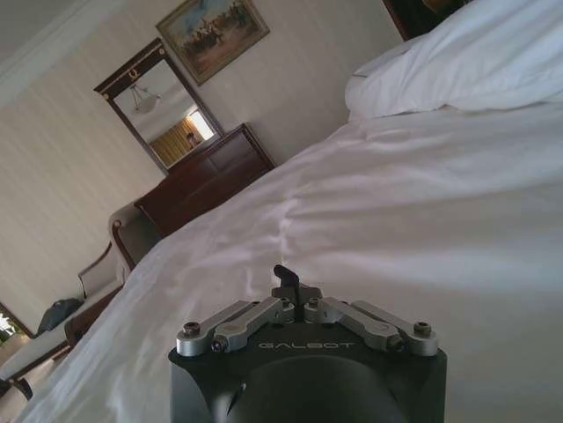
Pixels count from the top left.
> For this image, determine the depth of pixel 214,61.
305 centimeters
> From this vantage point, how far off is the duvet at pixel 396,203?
44 centimeters
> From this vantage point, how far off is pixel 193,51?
302 centimeters
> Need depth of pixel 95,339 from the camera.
79 centimeters
